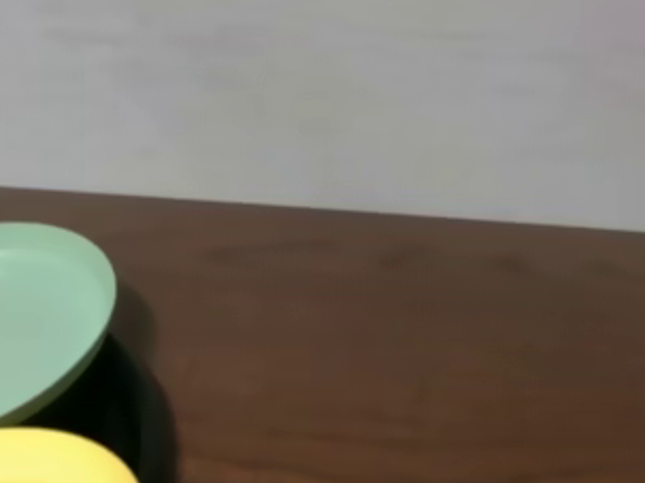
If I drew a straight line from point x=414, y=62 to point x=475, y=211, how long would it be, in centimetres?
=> 14 cm
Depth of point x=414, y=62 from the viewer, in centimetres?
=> 57 cm
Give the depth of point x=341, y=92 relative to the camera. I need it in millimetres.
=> 584 mm
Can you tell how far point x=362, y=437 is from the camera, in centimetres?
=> 36 cm
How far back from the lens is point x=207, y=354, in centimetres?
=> 42 cm
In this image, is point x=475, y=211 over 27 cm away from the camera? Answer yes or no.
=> yes
